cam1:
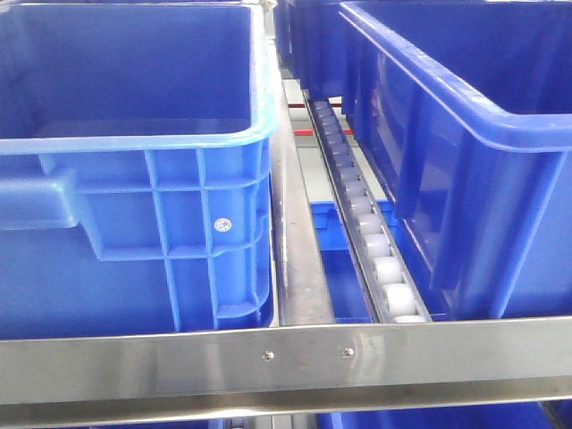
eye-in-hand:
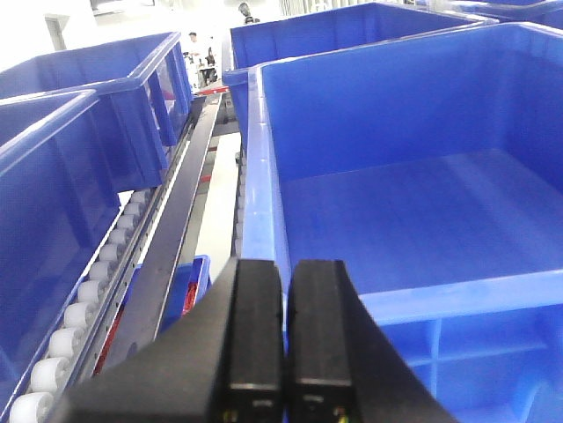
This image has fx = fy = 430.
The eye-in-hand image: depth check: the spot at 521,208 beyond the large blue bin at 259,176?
Yes.
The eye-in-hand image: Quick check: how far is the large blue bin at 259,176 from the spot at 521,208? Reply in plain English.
Estimated: 33.1 cm.
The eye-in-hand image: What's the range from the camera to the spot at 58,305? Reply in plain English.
Estimated at 44.4 cm.
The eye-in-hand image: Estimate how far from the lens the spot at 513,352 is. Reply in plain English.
Roughly 18.6 cm from the viewpoint.
